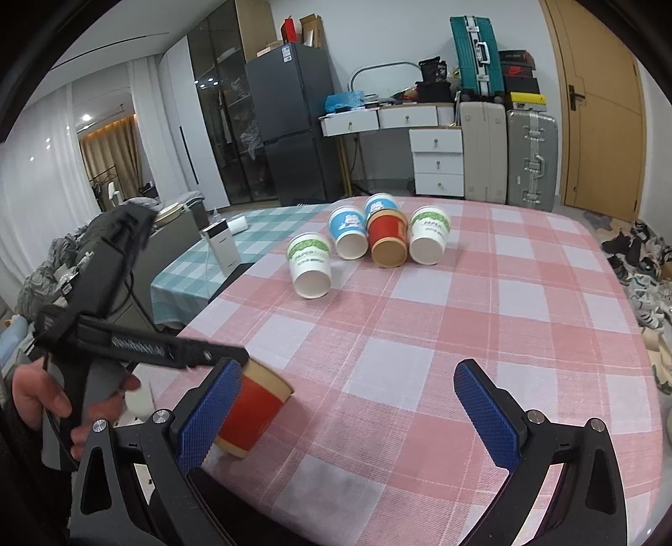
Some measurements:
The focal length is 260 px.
The camera is separated from the teal checked cloth at pixel (x=187, y=271) by 30.1 inches.
Point (x=512, y=308) and point (x=454, y=234) differ in depth, and the closer of them is point (x=512, y=308).
By my estimate, point (x=493, y=196) is 57.9 inches from the camera.
Seen from the camera, point (x=350, y=200) lies further off than point (x=498, y=239) by about 11.2 inches.
Point (x=450, y=80) lies at roughly 47.5 inches from the camera.
Relative to the camera, point (x=274, y=175) sits at a depth of 80.2 inches.
The vector from point (x=512, y=308) to the teal checked cloth at pixel (x=187, y=271) has a length of 35.6 inches.
A string stretched from point (x=450, y=80) to point (x=454, y=234) would measure 62.5 inches.
